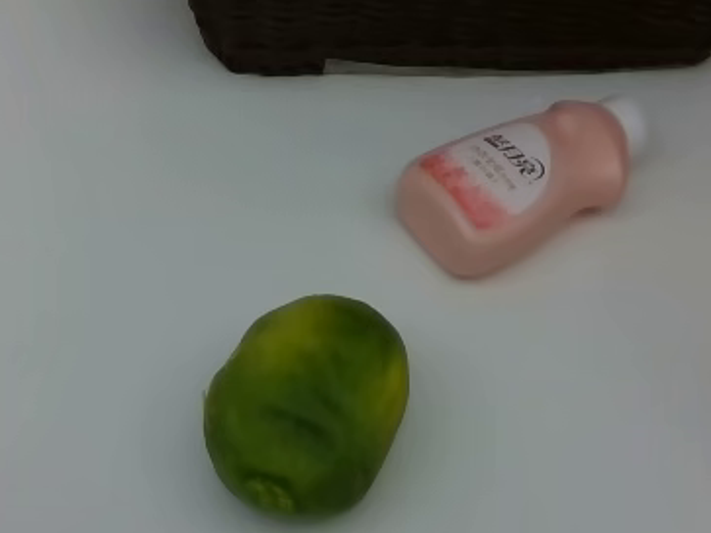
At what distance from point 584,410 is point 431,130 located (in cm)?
14.4

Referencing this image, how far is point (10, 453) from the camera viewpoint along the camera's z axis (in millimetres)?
387

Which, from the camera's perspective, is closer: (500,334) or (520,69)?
(500,334)

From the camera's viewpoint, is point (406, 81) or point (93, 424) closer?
point (93, 424)

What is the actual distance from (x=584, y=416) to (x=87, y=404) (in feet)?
0.57

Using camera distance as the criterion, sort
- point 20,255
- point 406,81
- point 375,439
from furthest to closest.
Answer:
point 406,81
point 20,255
point 375,439

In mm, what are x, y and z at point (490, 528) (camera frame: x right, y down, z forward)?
(44, 85, 389)

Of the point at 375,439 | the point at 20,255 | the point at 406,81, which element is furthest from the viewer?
the point at 406,81

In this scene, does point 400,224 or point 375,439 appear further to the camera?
point 400,224

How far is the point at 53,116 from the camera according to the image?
49.0cm

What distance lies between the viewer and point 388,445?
1.224 feet

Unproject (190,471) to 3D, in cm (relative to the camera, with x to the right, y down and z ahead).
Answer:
(-5.5, 6.8, 39.0)

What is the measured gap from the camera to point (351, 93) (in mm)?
517

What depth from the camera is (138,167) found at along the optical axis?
477 millimetres

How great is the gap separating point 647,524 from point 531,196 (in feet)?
0.41

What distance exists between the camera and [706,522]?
1.311 feet

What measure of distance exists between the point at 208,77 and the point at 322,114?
5.3 centimetres

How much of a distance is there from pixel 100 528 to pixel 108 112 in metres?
0.19

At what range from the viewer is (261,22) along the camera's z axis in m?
0.48

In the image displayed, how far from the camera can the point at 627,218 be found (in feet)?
1.59

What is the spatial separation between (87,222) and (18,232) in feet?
0.09

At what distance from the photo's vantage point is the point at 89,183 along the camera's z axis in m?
0.47

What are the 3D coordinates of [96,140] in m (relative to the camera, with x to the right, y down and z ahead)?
(-0.106, -0.052, 0.484)
